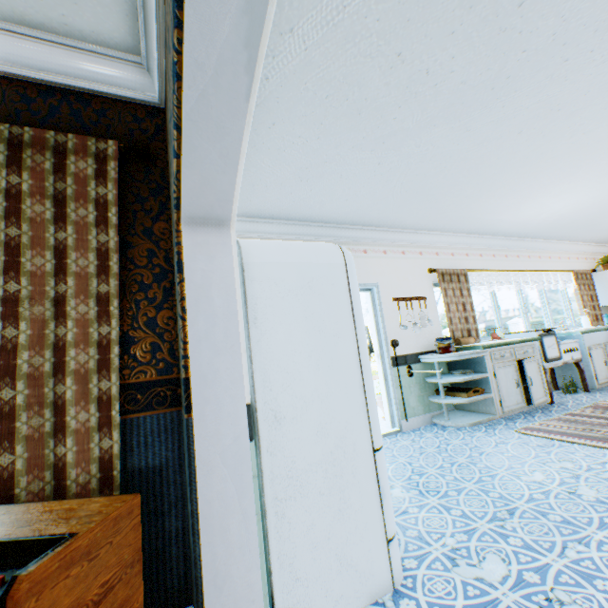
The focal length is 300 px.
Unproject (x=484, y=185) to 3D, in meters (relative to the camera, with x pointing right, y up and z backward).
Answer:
(2.37, 1.56, -4.00)

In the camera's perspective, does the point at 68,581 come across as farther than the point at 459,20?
No

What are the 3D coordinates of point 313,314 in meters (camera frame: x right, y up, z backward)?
(0.06, -0.06, -1.79)

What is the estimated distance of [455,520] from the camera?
7.28ft

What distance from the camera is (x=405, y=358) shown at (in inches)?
191

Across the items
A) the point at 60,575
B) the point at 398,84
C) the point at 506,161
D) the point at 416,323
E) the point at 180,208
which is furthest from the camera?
the point at 416,323

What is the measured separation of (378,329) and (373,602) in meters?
3.52

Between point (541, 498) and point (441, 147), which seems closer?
point (541, 498)

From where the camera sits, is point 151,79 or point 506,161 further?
point 506,161

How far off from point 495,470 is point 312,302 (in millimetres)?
2655

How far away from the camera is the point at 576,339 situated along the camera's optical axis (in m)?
5.68

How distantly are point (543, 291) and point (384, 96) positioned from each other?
22.3 ft

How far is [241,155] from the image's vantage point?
52.7 inches

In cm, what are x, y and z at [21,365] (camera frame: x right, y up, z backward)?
(-126, -27, -136)

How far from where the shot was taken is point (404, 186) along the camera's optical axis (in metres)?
3.77

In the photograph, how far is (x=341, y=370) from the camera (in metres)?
1.79

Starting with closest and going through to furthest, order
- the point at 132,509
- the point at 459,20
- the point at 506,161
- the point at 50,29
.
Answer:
the point at 132,509
the point at 50,29
the point at 459,20
the point at 506,161

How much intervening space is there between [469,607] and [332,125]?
129 inches

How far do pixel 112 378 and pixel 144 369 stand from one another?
0.59 feet

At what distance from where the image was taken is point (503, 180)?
392 cm

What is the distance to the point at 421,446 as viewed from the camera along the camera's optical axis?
151 inches

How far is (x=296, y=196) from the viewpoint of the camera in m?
3.68

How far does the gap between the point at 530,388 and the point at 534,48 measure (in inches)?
174
